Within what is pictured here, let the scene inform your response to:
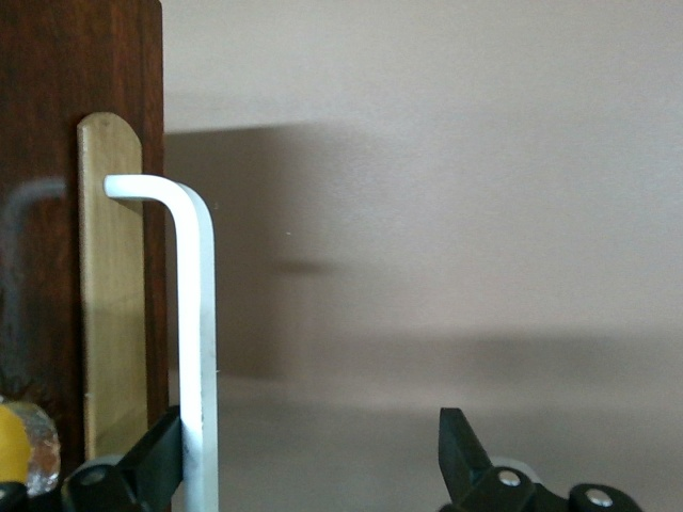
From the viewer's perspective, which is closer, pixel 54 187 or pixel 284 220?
pixel 54 187

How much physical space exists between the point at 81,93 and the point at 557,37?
253mm

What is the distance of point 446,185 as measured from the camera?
25.9 cm

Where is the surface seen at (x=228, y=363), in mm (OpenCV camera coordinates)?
(-81, 72, 289)

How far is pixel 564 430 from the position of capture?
0.254 meters

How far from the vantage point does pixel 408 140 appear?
0.262 metres

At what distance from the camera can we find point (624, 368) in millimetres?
247

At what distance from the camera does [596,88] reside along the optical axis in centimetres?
24.3

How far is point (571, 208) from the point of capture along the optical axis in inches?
9.75

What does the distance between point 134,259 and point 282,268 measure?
134mm

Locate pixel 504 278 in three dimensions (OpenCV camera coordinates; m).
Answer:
(0.099, 0.011, 0.256)

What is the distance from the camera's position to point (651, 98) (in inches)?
9.38

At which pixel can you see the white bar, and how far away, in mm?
[197,341], 129 mm

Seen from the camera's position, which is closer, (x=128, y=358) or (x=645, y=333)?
(x=128, y=358)

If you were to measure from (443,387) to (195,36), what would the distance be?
289 mm

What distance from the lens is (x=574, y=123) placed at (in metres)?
0.246

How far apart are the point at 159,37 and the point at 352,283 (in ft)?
0.556

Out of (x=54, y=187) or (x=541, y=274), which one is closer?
(x=54, y=187)
